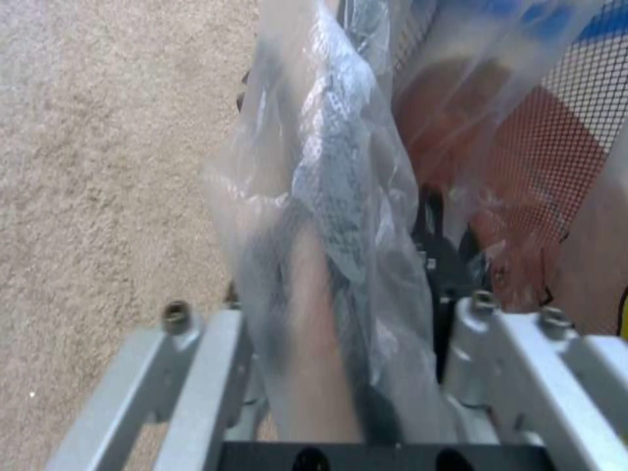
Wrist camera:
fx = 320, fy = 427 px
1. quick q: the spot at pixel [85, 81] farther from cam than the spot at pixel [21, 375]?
yes
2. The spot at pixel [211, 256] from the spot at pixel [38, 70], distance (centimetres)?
22.8
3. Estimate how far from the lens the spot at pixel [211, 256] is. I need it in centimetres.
32.0
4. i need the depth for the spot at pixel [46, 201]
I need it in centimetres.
30.4
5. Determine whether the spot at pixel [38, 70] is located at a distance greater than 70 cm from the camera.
no
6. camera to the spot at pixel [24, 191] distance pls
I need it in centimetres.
30.3
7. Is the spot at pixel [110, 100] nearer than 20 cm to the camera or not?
no
